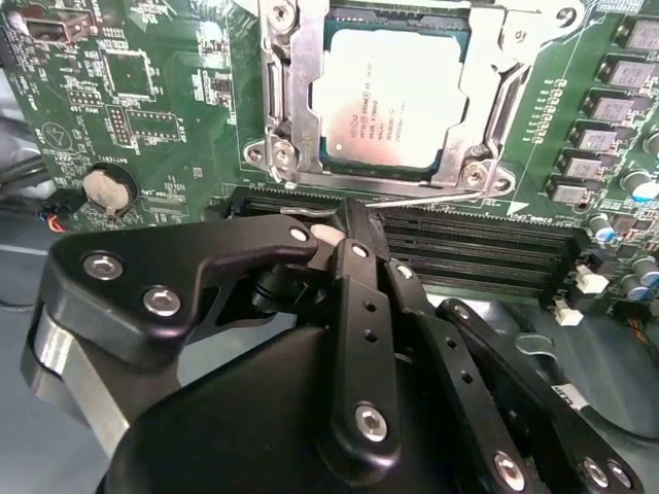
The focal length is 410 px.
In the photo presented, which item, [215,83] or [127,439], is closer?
[127,439]

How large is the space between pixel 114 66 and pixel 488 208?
15.1cm

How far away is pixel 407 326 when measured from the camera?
0.104 meters

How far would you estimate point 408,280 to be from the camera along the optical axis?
12.3cm

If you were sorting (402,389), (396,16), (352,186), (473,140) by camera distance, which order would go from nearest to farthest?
(402,389) < (396,16) < (473,140) < (352,186)

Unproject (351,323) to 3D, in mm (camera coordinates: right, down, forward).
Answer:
(5, 16, 83)

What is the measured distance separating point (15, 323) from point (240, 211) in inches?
4.39

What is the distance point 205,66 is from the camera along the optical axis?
141 mm

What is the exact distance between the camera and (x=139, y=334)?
0.211ft

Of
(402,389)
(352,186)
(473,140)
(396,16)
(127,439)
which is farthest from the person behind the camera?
(352,186)

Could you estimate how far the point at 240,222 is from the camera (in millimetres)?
103

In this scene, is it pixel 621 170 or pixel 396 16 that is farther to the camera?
pixel 621 170

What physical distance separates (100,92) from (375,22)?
0.106 m

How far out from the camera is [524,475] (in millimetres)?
66

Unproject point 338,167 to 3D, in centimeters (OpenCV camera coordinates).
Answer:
(0.4, -2.9, 15.4)

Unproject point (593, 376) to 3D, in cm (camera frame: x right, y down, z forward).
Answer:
(11.1, 5.5, 16.8)

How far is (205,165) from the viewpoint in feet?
0.550

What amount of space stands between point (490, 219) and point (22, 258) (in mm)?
224

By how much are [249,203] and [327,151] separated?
4.3 centimetres

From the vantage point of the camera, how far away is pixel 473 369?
8.9 cm

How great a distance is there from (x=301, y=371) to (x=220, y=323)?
1.29 inches

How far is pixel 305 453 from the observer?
61 mm
